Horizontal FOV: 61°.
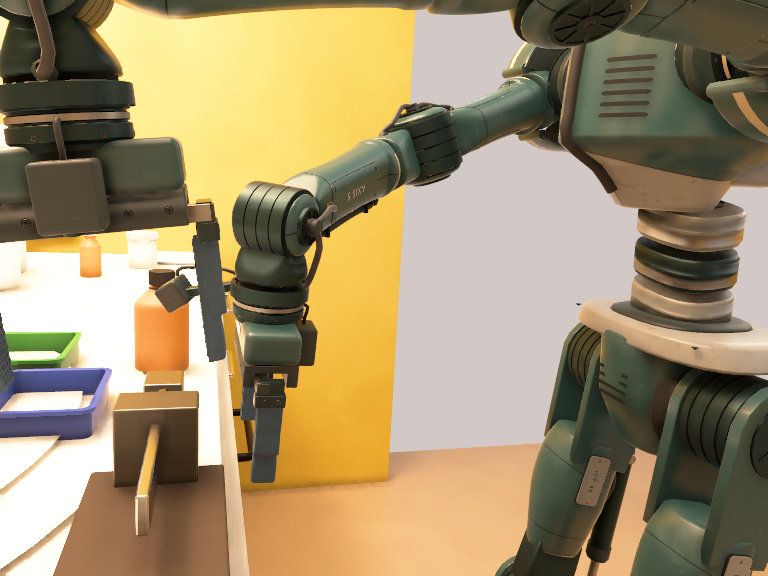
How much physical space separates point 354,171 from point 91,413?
34.6 centimetres

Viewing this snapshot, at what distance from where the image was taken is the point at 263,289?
1.840 feet

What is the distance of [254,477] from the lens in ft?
1.842

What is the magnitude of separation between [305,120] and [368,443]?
1.171 metres

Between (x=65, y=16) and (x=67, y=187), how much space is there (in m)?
0.084

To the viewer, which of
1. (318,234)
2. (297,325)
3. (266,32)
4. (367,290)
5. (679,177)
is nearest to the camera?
(318,234)

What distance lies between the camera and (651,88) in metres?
0.685

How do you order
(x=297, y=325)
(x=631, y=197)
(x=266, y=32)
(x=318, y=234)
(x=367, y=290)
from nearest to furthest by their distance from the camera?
(x=318, y=234)
(x=297, y=325)
(x=631, y=197)
(x=266, y=32)
(x=367, y=290)

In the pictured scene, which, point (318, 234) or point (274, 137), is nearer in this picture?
point (318, 234)

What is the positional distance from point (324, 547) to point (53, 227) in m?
1.878

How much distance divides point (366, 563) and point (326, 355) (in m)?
0.704

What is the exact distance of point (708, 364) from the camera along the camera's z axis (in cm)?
71.5

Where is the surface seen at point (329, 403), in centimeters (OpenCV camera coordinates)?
(-19.5, 41.4, 234.6)

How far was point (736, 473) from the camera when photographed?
2.260ft

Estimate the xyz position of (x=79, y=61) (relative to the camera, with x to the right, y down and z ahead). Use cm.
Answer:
(-15.1, -11.2, 32.4)

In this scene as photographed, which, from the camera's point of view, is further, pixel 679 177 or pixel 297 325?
pixel 679 177

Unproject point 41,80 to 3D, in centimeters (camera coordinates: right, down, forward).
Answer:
(-16.6, -10.0, 31.7)

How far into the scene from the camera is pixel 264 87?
82.49 inches

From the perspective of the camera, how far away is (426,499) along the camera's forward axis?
7.682ft

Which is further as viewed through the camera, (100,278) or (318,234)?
(100,278)

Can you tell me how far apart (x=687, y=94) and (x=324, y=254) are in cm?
166.0

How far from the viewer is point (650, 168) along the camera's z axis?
28.83 inches

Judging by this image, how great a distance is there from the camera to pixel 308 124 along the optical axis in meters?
2.151
